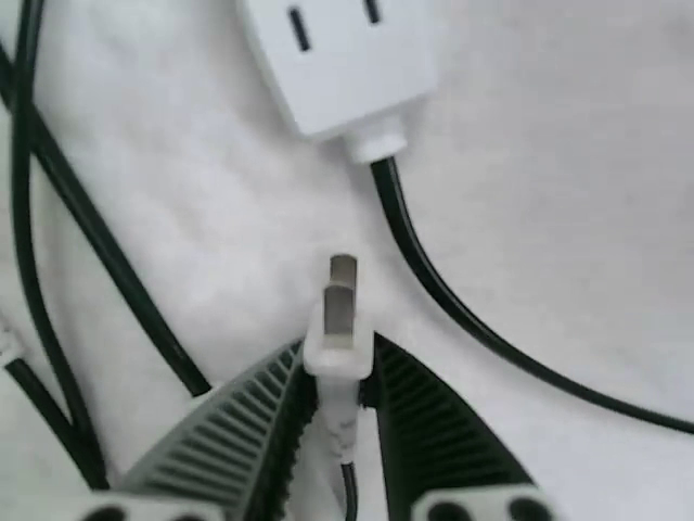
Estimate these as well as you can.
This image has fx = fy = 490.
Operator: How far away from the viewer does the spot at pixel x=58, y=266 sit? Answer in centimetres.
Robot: 12.2 cm
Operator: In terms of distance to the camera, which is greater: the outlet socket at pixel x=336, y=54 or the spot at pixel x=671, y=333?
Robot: the spot at pixel x=671, y=333
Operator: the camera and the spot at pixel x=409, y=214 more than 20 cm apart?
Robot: no
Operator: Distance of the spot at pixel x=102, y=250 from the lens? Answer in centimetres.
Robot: 11.5 cm
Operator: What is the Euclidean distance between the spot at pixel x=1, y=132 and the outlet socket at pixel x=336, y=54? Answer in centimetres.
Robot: 8.2 cm
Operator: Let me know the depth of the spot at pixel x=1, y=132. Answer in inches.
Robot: 4.4 in
